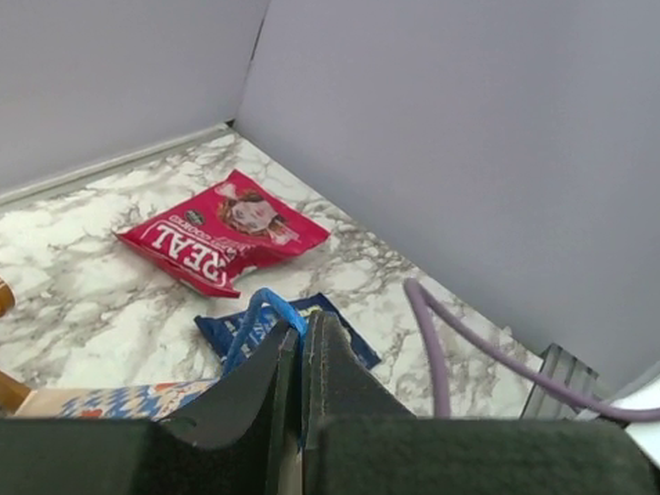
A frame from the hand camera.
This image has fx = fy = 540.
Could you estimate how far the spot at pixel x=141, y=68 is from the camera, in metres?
0.813 m
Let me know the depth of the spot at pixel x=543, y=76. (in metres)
0.775 m
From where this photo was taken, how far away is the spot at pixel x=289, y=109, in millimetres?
1032 mm
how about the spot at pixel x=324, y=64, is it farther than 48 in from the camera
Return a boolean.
false
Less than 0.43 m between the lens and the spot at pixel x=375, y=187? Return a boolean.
false
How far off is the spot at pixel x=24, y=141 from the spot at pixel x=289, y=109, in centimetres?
47.1 cm
